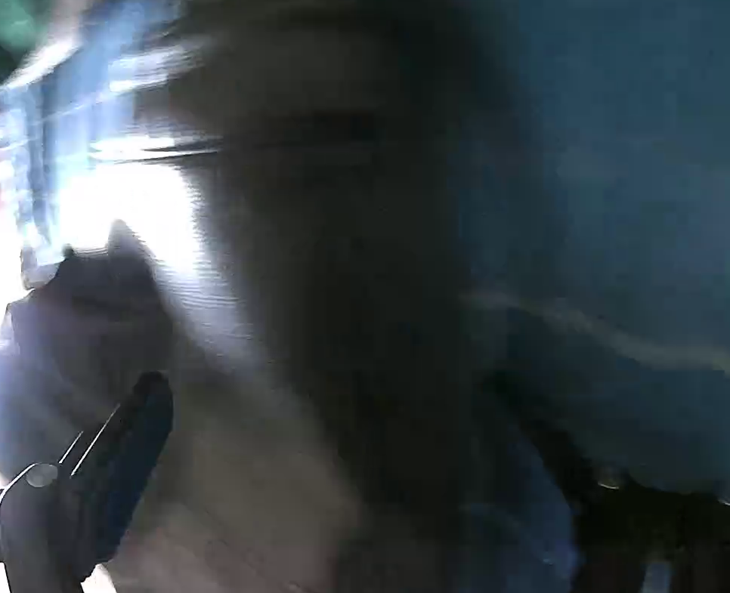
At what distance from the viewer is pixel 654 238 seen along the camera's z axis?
72 millimetres

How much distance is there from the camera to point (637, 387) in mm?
83

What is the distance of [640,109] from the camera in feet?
0.21

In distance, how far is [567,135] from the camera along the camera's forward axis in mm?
76

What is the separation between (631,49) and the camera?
62 mm

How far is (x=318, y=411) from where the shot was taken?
94mm
